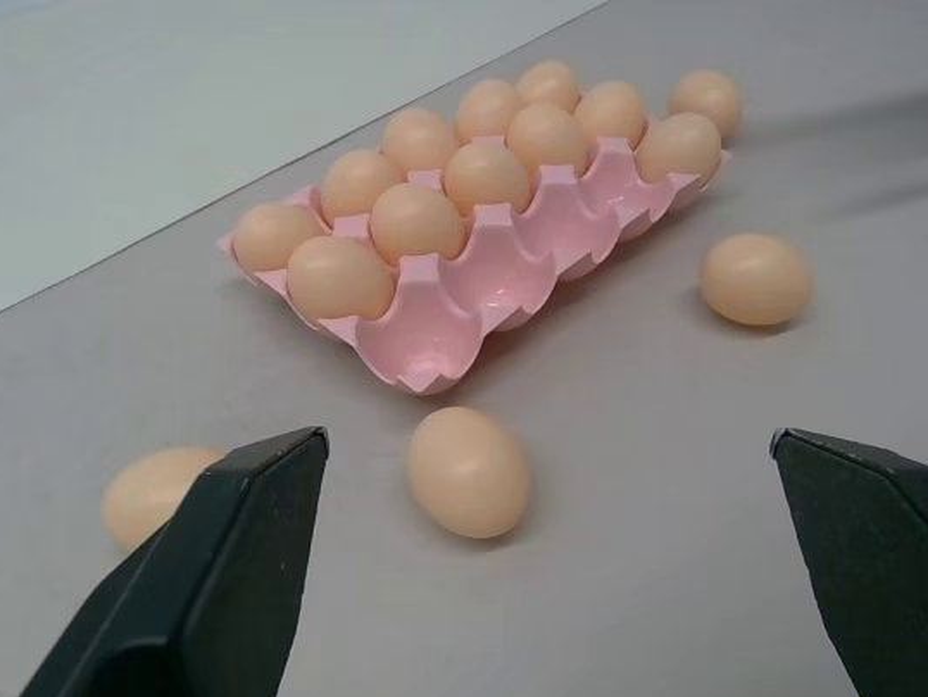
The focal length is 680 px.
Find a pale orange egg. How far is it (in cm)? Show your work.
Position in the image: (483, 173)
Endpoints: (443, 181), (528, 175)
Size in pixels = sqrt((528 - 443)^2 + (181 - 175)^2) = 85 px
True size: about 3.9 cm
Depth = focal length * true size / size in pixels = 680 * 3.9 / 85 = 31.2 cm
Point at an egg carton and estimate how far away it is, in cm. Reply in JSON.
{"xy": [423, 344], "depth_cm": 27.4}
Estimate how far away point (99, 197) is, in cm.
37.8
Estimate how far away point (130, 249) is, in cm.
34.5
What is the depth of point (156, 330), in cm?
30.3
